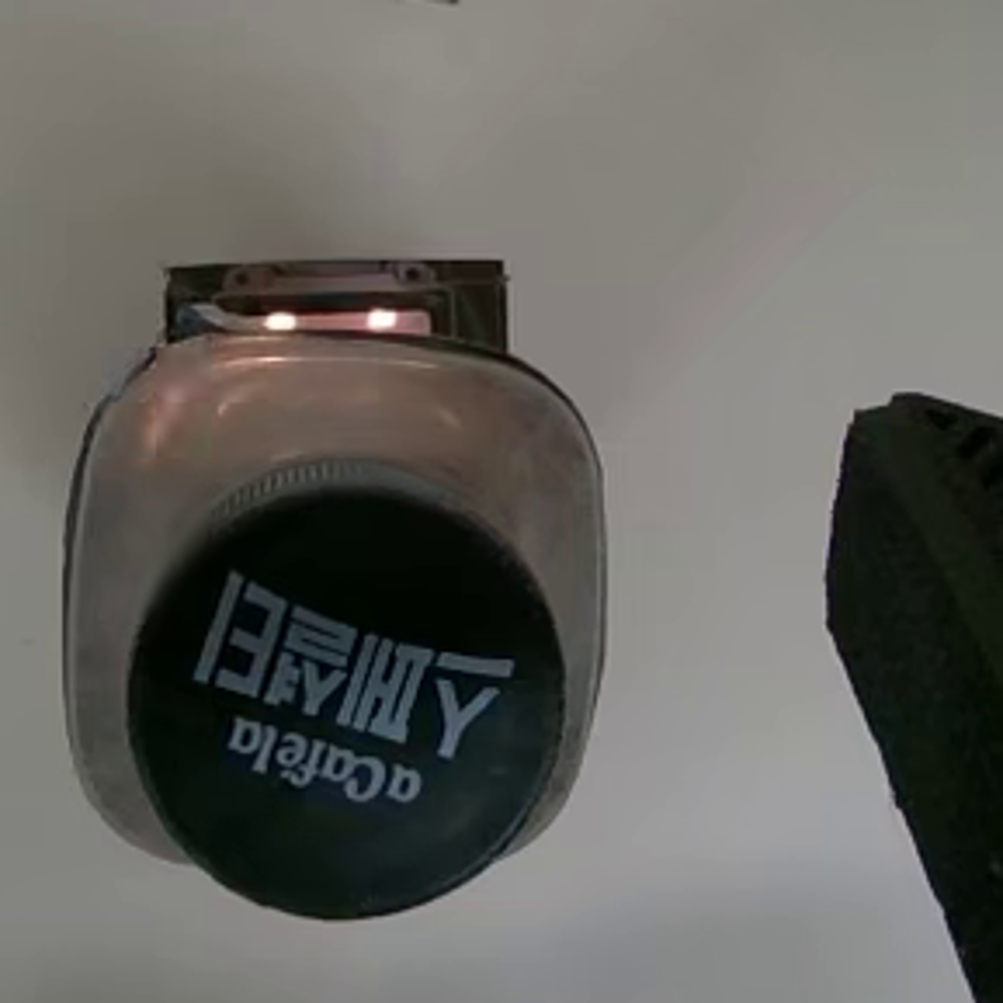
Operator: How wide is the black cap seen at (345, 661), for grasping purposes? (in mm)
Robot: 36 millimeters
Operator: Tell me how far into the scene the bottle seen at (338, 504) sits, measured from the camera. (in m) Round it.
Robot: 0.11 meters
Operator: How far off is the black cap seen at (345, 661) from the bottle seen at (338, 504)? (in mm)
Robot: 13 millimeters
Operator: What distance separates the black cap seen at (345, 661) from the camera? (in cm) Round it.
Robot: 11 centimeters
